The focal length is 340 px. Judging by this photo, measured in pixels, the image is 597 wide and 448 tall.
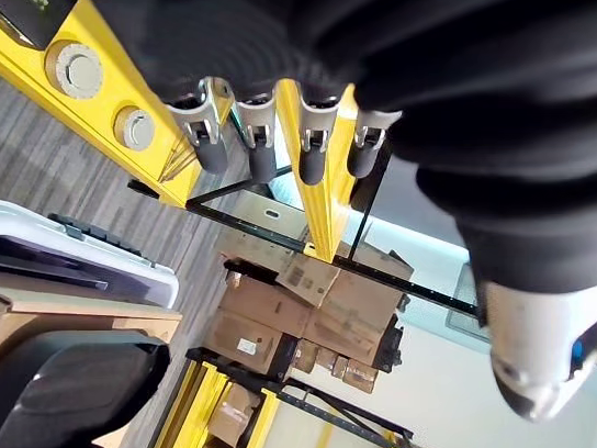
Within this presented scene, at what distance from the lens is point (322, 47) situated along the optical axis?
6.4 cm

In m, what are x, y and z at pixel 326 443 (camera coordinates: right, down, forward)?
(0.169, 1.311, 1.973)

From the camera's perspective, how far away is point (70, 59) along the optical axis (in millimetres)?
551

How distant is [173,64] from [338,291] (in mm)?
1534

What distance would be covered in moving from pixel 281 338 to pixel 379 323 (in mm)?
612

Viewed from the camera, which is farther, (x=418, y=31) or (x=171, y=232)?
(x=171, y=232)

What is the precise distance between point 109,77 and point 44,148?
1.020ft

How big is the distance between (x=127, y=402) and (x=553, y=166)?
57.0 centimetres

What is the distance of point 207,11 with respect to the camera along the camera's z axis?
0.068 m

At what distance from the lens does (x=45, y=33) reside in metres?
0.487

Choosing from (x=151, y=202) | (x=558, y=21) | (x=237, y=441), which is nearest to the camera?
(x=558, y=21)

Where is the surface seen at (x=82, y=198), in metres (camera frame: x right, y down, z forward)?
(-0.592, -0.069, 0.958)

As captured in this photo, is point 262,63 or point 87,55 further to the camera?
point 87,55

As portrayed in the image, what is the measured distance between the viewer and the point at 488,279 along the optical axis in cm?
7.7

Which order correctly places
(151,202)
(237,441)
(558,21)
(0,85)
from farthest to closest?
(237,441)
(151,202)
(0,85)
(558,21)

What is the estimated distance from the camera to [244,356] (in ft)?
6.141

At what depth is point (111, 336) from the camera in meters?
0.375

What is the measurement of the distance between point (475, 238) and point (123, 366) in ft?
1.582

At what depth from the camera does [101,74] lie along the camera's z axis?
0.613 metres

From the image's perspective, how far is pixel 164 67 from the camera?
0.084m

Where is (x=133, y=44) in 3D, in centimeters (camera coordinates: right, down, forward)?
(-3.6, -3.9, 7.8)

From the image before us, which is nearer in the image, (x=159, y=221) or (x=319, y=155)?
(x=319, y=155)

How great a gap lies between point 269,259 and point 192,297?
1.509 ft
